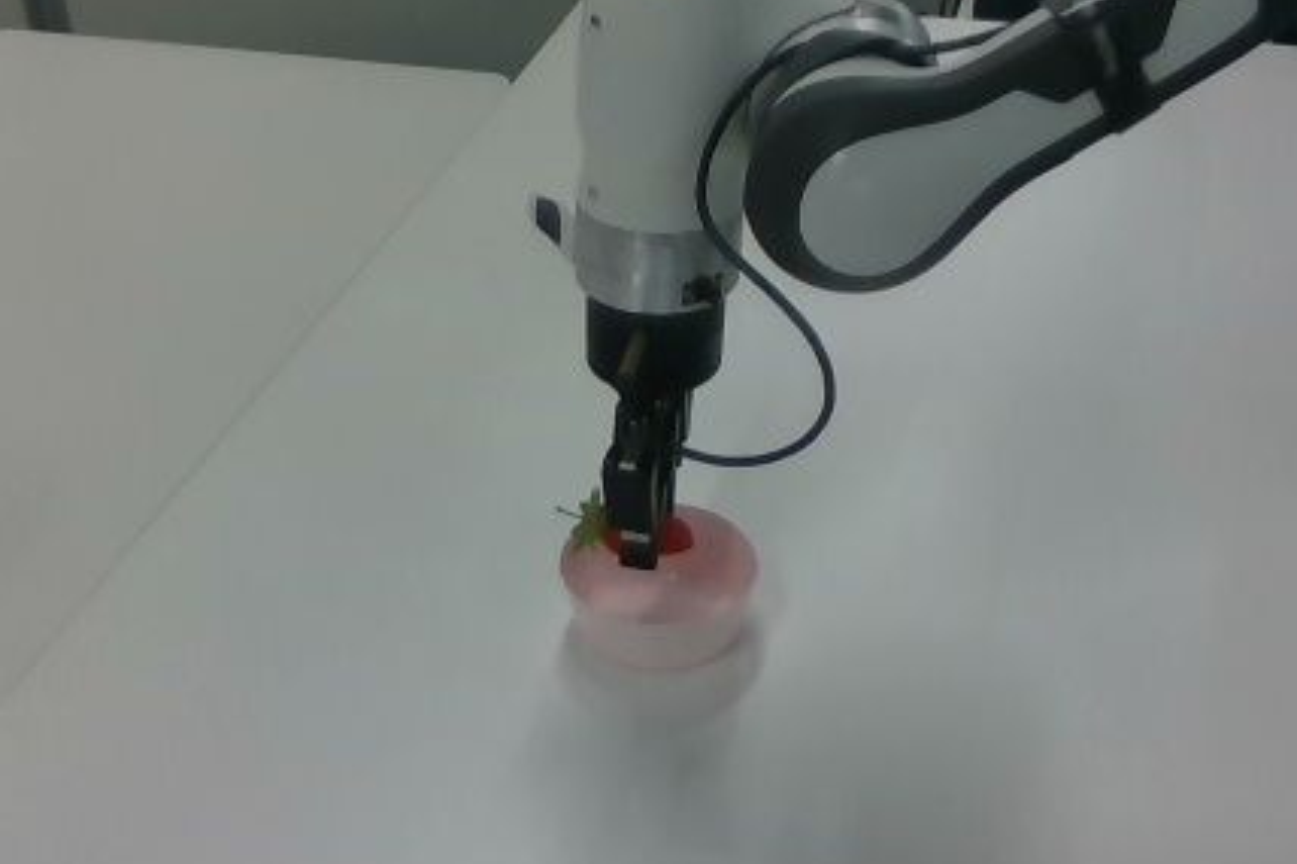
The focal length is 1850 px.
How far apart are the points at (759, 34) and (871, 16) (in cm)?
5.3
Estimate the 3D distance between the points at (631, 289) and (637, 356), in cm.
4.4
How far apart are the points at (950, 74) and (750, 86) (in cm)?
12.1
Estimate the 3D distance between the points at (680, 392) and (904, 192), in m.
0.21
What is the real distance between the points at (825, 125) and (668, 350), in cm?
18.8
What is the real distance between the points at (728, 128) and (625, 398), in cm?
16.1
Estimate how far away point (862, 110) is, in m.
0.79
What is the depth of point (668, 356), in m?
0.96
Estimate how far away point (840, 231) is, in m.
0.80
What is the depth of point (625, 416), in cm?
98.4
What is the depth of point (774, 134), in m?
0.82
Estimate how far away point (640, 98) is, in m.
0.87
